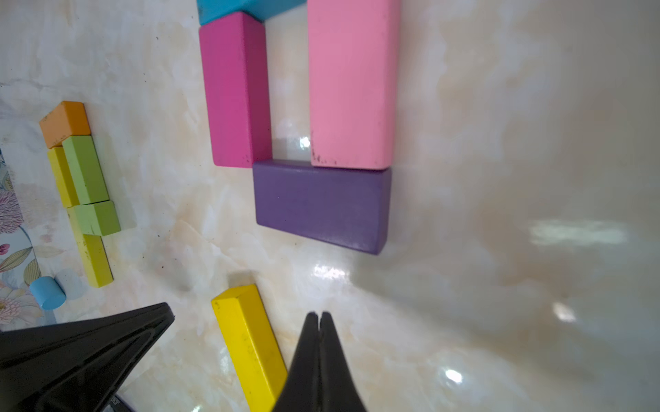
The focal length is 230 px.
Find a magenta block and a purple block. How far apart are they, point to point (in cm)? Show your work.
Magenta block: pixel (233, 93), depth ≈ 10.3 cm
Purple block: pixel (321, 205), depth ≈ 9.3 cm
Difference in the image plane ≈ 6.0 cm
Depth difference = 10.3 − 9.3 = 1.0 cm
Total distance = √(difference in the image plane² + depth difference²) = √(6.0² + 1.0²) = 6.1 cm
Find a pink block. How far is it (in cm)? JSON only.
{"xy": [351, 82], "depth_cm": 7.6}
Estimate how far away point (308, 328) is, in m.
0.084
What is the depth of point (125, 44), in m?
0.165
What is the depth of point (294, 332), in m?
0.134
